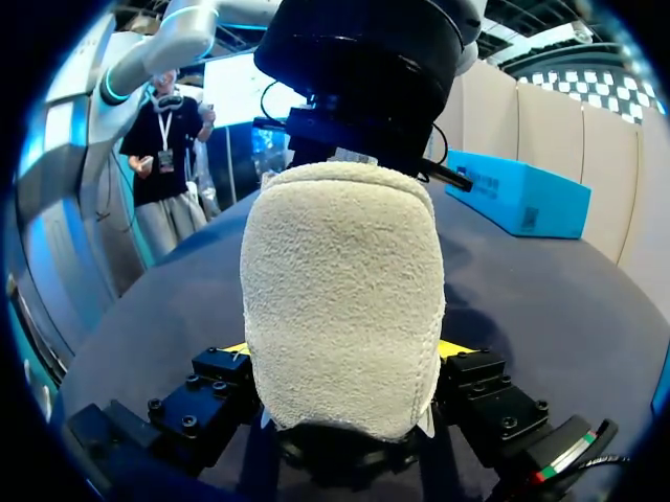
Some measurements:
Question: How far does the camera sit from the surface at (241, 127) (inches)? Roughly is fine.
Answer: 57 in.

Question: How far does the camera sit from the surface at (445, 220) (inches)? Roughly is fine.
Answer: 16 in.

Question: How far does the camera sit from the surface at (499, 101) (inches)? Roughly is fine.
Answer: 50 in.

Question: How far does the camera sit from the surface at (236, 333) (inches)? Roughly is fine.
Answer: 6 in.

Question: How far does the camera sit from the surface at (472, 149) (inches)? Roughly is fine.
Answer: 58 in.

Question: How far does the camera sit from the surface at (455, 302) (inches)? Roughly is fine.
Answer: 8 in.

